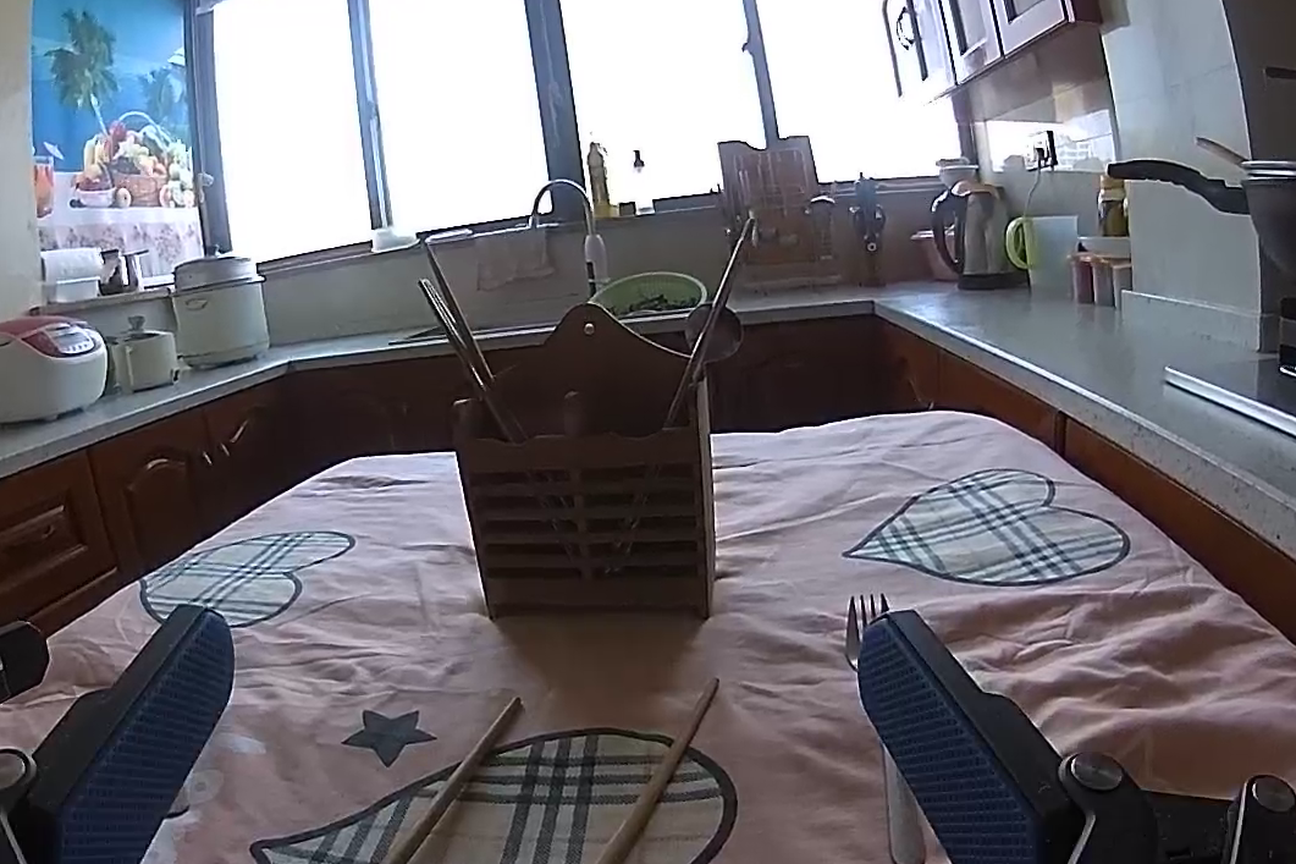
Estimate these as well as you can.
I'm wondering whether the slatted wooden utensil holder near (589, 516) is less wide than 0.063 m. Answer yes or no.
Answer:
no
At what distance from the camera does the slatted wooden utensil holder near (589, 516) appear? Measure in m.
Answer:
About 0.436 m from the camera.
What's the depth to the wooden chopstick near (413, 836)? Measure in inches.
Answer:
The camera is 10.2 in from the wooden chopstick near (413, 836).
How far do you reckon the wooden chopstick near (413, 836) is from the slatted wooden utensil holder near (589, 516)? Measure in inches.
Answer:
Somewhere around 8.6 in.
